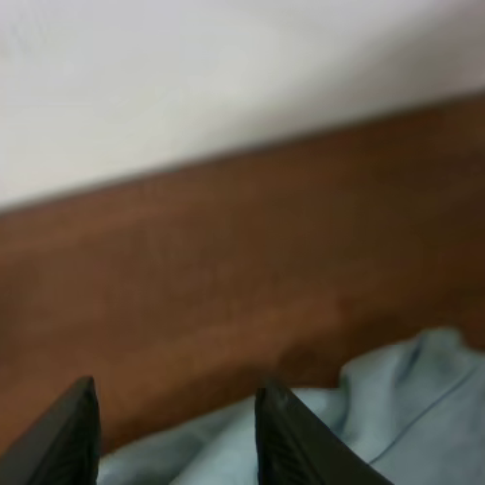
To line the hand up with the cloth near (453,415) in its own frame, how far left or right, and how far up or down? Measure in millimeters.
right by 119 millimeters; down by 78 millimeters

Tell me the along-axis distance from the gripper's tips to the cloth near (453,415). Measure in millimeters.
approx. 65 millimeters

